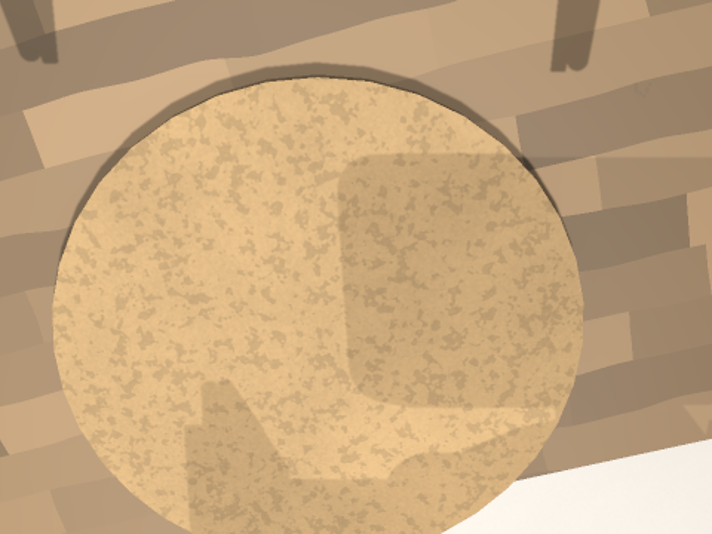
1. Looking at this photo, would you say the spot at pixel x=68, y=86 is nearer to the camera than the spot at pixel x=496, y=488?
(1) No (2) Yes
(2) Yes
2. Please tell me the depth of the coaster seen at x=318, y=313 as seen from the camera.
(1) 89 mm (2) 271 mm (3) 51 mm (4) 155 mm
(4) 155 mm
3. whats closer to the camera the spot at pixel x=215, y=487 or the spot at pixel x=223, y=9
(1) the spot at pixel x=215, y=487 (2) the spot at pixel x=223, y=9
(2) the spot at pixel x=223, y=9
4. Checking: how far is the spot at pixel x=9, y=162 from my camera right now?
(1) 146 mm (2) 292 mm (3) 73 mm (4) 36 mm
(1) 146 mm
5. Estimate how far from the lens the spot at pixel x=119, y=429 is.
(1) 162 mm (2) 97 mm (3) 269 mm
(1) 162 mm
6. So how far is the spot at pixel x=119, y=429 from the coaster seen at x=318, y=313?
(1) 26 mm (2) 48 mm
(2) 48 mm
7. Could you work out the distance between the spot at pixel x=9, y=162 and the spot at pixel x=215, y=487?
(1) 51 mm (2) 77 mm (3) 178 mm (4) 117 mm
(2) 77 mm
